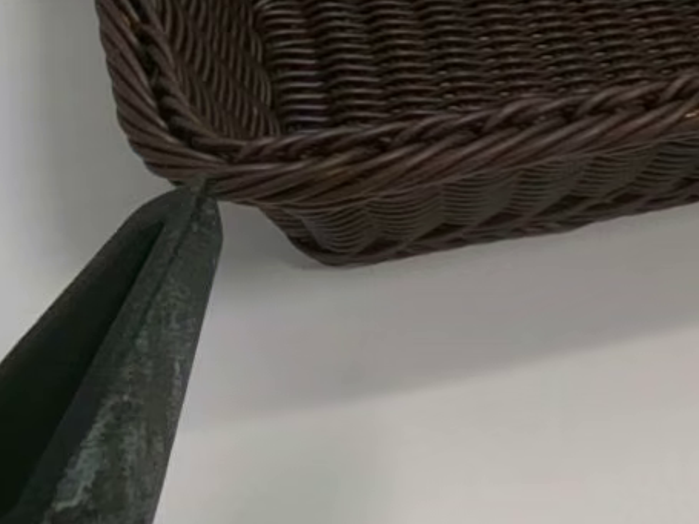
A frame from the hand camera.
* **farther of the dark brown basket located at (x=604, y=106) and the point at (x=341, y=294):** point at (x=341, y=294)
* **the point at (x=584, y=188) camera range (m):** 0.310
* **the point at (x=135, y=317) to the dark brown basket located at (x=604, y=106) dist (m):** 0.175
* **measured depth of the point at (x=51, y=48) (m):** 0.415
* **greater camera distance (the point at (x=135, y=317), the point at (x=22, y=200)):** point at (x=22, y=200)
